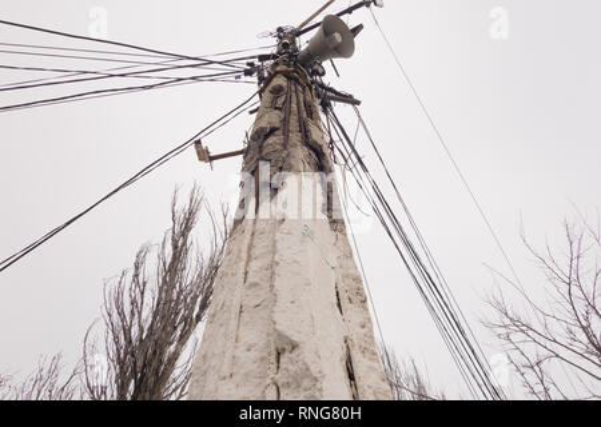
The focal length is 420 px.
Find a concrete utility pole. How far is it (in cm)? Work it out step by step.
Location: (289, 270)
Edges: (289, 59), (289, 398)
Size in the image = 398 - 59 = 339 px
Actual size ≈ 260.0 cm
Distance from the camera = focal length * actual size / size in the image = 420 * 260.0 / 339 = 322.1 cm
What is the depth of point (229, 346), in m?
2.902
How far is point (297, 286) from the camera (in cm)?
308.0
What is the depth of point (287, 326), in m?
2.858
